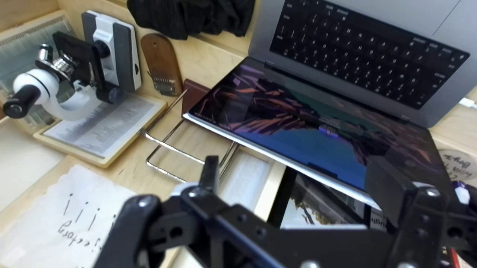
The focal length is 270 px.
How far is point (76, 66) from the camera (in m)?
0.525
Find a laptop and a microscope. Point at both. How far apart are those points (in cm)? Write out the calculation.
Laptop: at (351, 76), depth ≈ 47.1 cm
Microscope: at (95, 65), depth ≈ 52.4 cm
Gap in the image plane ≈ 47.1 cm
Depth gap = 52.4 − 47.1 = 5.3 cm
Distance = √(gap in the image plane² + depth gap²) = √(47.1² + 5.3²) = 47.4 cm
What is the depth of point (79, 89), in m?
0.573
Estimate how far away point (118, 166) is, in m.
0.568
